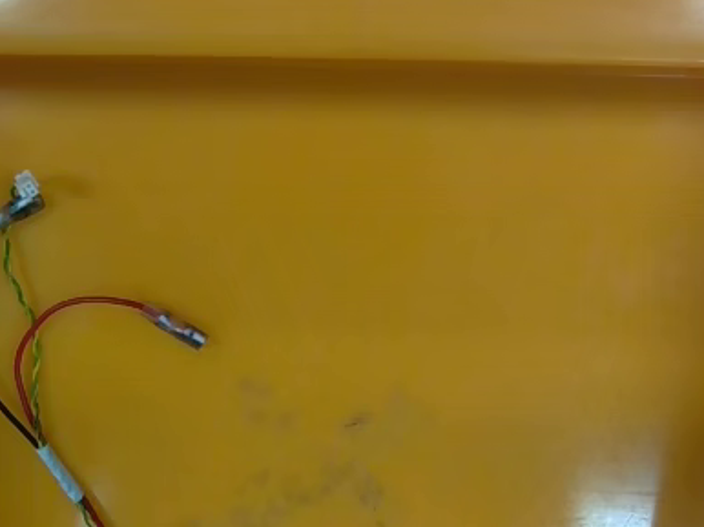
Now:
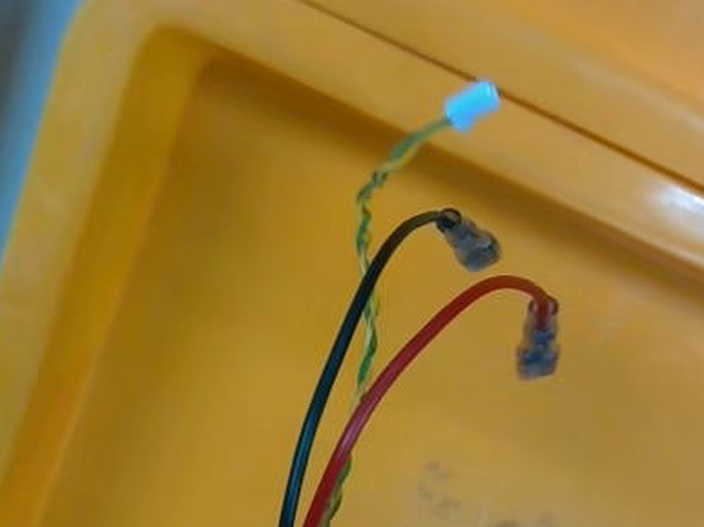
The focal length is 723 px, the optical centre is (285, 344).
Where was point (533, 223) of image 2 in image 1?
[204, 89]
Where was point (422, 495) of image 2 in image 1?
[254, 418]
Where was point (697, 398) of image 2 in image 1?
[486, 204]
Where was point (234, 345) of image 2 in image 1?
out of view
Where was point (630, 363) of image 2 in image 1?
[390, 196]
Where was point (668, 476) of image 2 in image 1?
[502, 303]
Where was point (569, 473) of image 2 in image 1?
[392, 339]
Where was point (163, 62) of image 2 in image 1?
out of view
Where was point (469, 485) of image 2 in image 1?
[296, 392]
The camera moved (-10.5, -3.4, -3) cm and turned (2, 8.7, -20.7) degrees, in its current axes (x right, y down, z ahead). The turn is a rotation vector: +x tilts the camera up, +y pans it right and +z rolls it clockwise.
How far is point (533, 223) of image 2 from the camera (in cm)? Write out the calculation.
Match in image 1: (204, 89)
Lens distortion: small
With the camera's turn undone = (204, 89) rotated by (-2, -8.7, 20.7) degrees = (187, 80)
Shift in x = 187 − 533 = -346 px
Pixels from centre = 187 − 285 = -98 px
Depth = (focal length × move right − pixels from centre × move ahead) ÷ shift = (723 × (-10.5) − (-98) × (-3)) ÷ (-346) = (-7591.5 − 294) ÷ (-346) = -7885.5 ÷ (-346) = 22.8 cm
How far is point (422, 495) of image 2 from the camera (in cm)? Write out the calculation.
Match in image 1: (254, 418)
Lens distortion: small
With the camera's turn undone = (254, 418) rotated by (-2, -8.7, 20.7) degrees = (115, 409)
Shift in x = 115 − 422 = -307 px
Pixels from centre = 115 − 285 = -170 px
Depth = (focal length × move right − pixels from centre × move ahead) ÷ shift = (723 × (-10.5) − (-170) × (-3)) ÷ (-307) = (-7591.5 − 510) ÷ (-307) = -8101.5 ÷ (-307) = 26.4 cm
